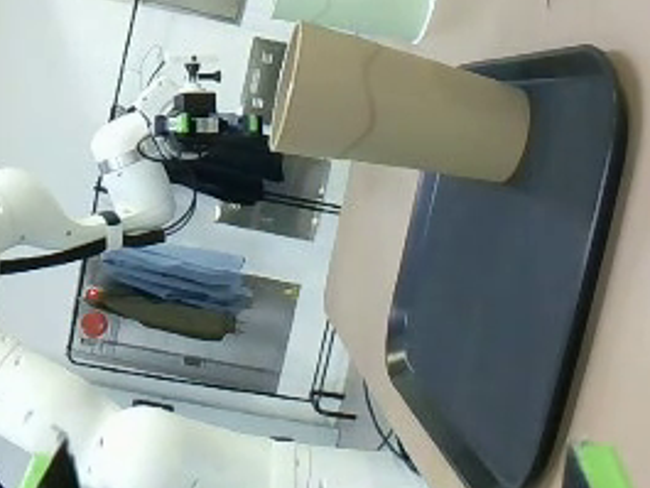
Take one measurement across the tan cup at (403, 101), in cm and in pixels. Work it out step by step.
True span ≈ 7.1 cm
Opposite edges: (395, 165), (410, 53)
Span in pixels = √((410 - 395)² + (165 - 53)²) = 113 px
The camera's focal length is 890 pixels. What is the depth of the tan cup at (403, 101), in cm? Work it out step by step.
Depth = focal length × true span / span in pixels = 890 × 7.1 / 113 = 55.9 cm
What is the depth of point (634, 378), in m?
0.380
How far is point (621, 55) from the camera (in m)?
0.451
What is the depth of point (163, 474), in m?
0.910
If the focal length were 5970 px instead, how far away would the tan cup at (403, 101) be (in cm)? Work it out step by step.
Depth = focal length × true span / span in pixels = 5970 × 7.1 / 113 = 375.1 cm
